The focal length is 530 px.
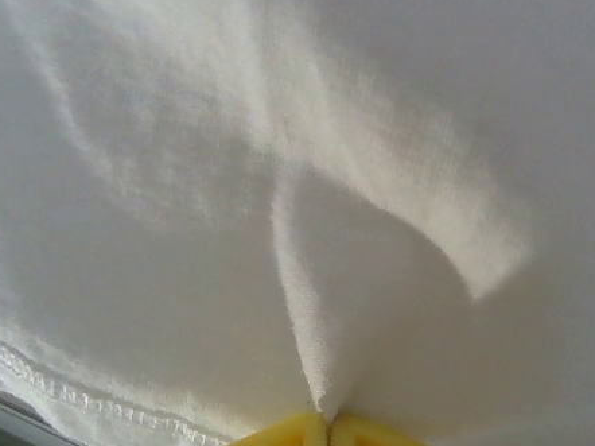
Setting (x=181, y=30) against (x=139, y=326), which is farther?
(x=139, y=326)

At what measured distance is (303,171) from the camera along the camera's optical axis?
0.276ft

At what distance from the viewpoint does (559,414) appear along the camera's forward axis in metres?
0.088

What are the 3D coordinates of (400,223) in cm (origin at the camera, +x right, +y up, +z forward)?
(1.6, 0.0, 8.3)

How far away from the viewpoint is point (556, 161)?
0.245ft

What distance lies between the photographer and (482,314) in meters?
0.085

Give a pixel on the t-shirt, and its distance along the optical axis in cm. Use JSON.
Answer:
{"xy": [341, 293], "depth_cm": 8.9}

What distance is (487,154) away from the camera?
77 millimetres

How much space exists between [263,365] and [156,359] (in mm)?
22

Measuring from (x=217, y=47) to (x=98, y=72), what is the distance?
21mm

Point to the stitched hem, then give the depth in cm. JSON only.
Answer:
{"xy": [31, 380], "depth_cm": 11.4}

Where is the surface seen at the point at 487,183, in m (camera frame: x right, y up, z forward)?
(0.028, 0.006, 0.078)

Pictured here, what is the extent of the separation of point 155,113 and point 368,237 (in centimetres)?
4.0

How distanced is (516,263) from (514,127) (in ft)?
0.070

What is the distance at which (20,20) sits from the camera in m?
0.087

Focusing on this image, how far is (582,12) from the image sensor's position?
2.68 inches

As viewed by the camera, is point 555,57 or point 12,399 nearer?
point 555,57

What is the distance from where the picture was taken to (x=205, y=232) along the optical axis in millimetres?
92
